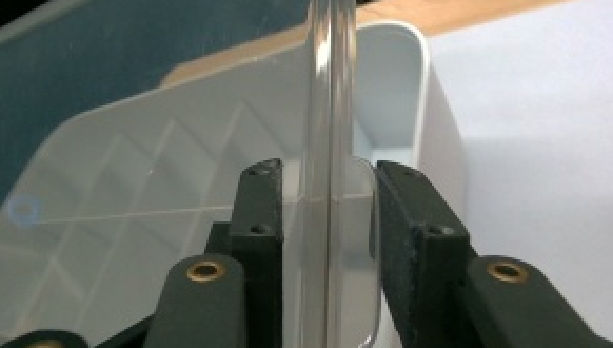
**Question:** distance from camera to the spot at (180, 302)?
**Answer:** Roughly 2.5 in.

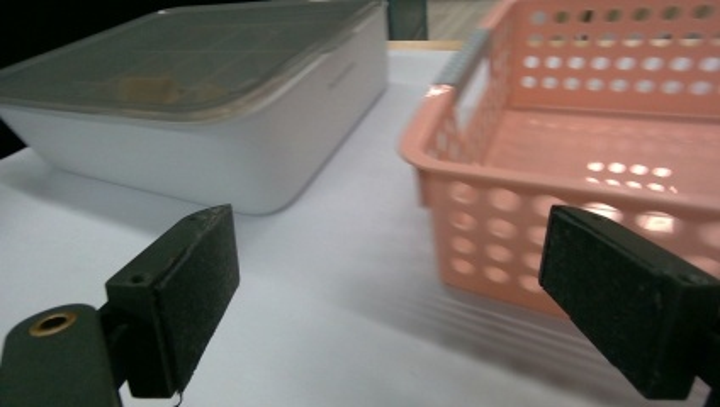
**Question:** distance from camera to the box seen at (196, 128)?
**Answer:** Roughly 8.0 in.

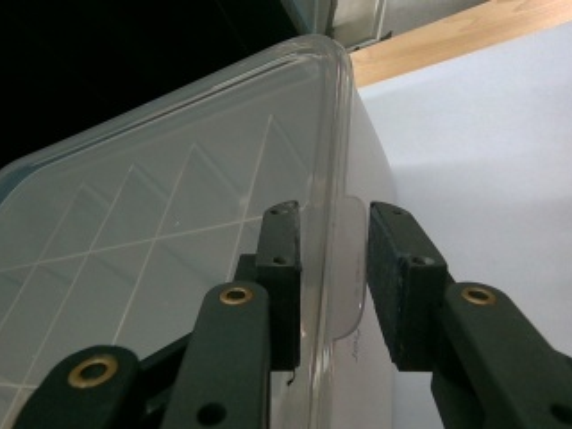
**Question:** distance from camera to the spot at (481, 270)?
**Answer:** Roughly 6.7 in.

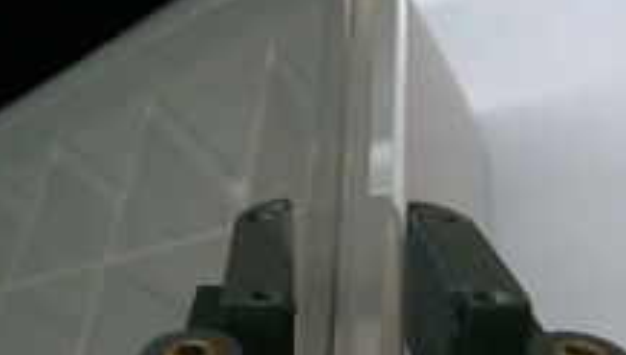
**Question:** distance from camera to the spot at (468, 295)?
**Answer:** Roughly 3.0 in.

